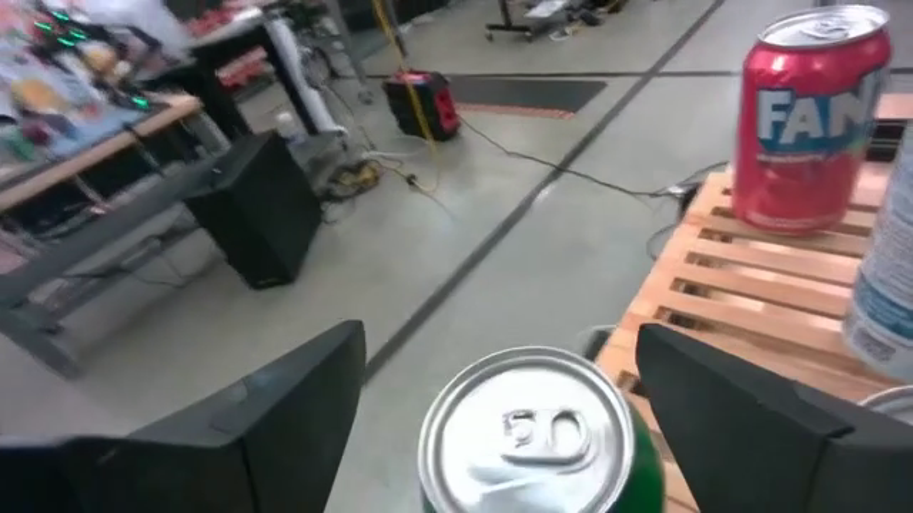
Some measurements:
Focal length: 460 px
lateral correction for the red Fanta can at pixel column 803, row 117 = Right.
depth of the red Fanta can at pixel column 803, row 117 = 24.2 centimetres.
wrist image vertical delta from the gripper axis to the red Fanta can at pixel column 803, row 117 = Up 4.4 centimetres.
